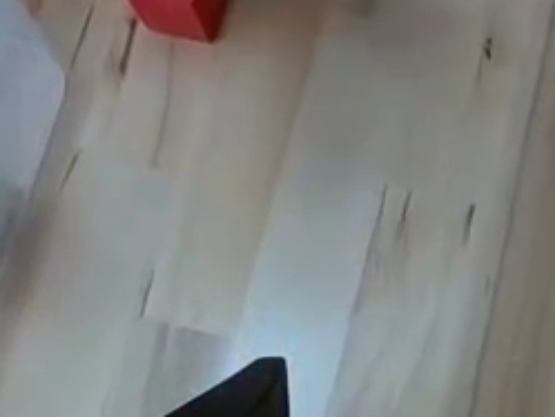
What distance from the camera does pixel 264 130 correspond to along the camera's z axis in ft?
1.034

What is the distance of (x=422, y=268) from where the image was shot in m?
0.289

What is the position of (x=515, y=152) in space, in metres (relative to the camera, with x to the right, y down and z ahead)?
(0.101, -0.024, 0.296)

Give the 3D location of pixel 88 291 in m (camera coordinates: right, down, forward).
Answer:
(-0.075, 0.034, 0.308)

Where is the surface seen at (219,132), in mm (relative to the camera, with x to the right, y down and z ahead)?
(-23, -32, 318)

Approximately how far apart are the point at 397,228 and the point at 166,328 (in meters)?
0.102

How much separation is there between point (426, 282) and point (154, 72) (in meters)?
0.148

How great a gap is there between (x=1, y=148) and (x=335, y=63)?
0.450 feet

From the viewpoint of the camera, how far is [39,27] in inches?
13.51

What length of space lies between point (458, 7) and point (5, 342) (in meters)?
0.236

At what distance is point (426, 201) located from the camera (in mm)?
296

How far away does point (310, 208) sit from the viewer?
0.303m

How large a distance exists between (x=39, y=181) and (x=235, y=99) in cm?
8.9

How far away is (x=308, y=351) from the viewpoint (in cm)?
28.7

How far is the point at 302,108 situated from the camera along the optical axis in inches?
12.42

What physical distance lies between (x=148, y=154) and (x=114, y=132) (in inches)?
0.71

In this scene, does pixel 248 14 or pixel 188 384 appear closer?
pixel 188 384

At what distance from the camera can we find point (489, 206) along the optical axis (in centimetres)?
29.2

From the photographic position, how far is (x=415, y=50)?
31.5cm

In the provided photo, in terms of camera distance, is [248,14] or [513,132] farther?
[248,14]
